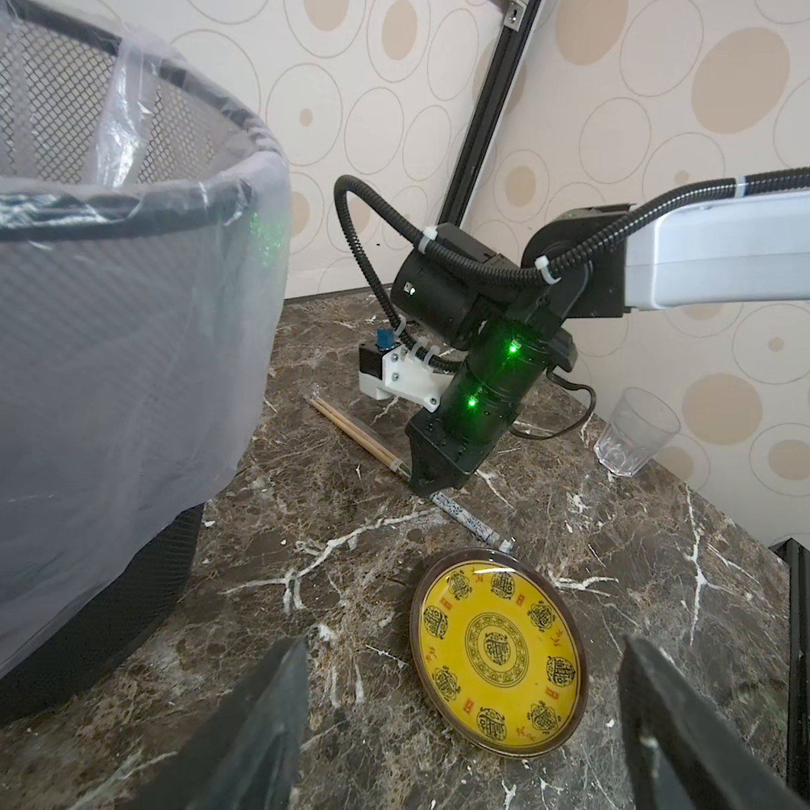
1. Please find the distance between the bare-looking sticks at [353, 434] and the gripper's fingertips. Use inches.
15.7 inches
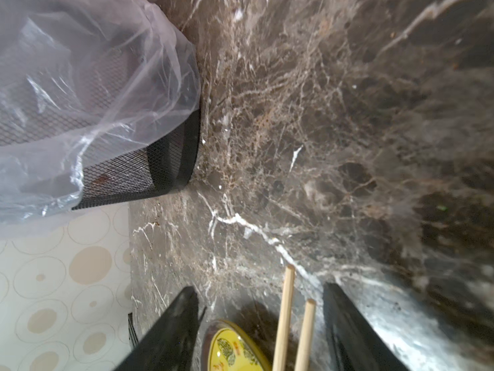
2. Please find the distance between the yellow dish at [232, 352] and the gripper's fingertips. Use inches.
5.2 inches
